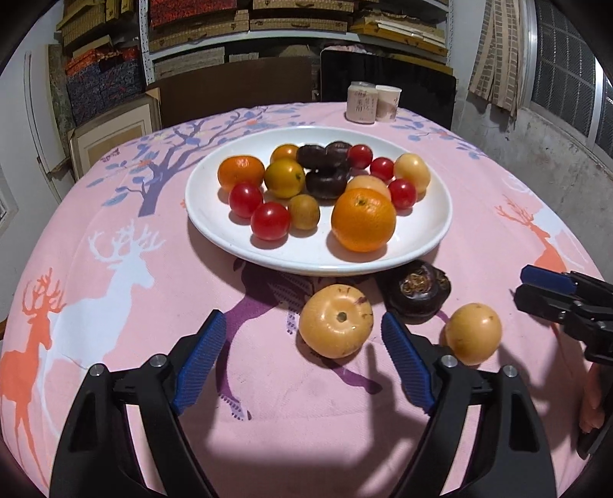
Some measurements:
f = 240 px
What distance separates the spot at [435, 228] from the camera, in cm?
About 16.6 cm from the camera.
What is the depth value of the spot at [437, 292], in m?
It's about 0.137 m away.
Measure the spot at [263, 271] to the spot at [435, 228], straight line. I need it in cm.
13.9 cm
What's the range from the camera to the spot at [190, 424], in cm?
Approximately 9.5 cm.
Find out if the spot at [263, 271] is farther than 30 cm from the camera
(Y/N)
N
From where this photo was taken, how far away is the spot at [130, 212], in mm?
Roughly 225 mm from the viewpoint.
